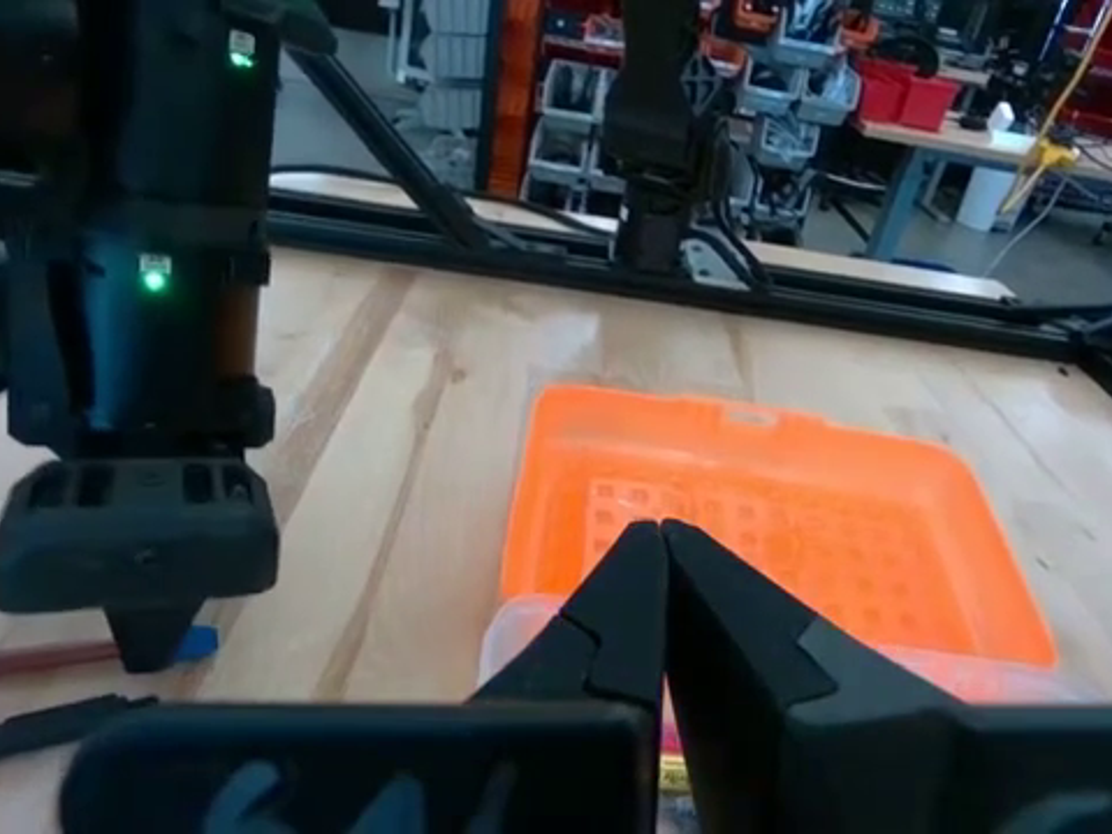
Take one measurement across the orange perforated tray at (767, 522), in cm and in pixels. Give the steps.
Physical size ≈ 21.8 cm
Opposite edges: (516, 488), (1008, 547)
Size in the image = √((1008 − 516)² + (547 − 488)²) = 496 px
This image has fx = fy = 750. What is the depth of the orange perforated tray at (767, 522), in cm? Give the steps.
Distance from the camera = focal length × physical size ÷ size in the image = 750 × 21.8 ÷ 496 = 33.0 cm
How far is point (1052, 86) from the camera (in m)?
2.096
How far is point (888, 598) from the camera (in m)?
0.328
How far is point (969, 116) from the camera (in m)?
2.078
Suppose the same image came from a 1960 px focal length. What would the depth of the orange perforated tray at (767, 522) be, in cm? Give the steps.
Distance from the camera = focal length × physical size ÷ size in the image = 1960 × 21.8 ÷ 496 = 86.1 cm
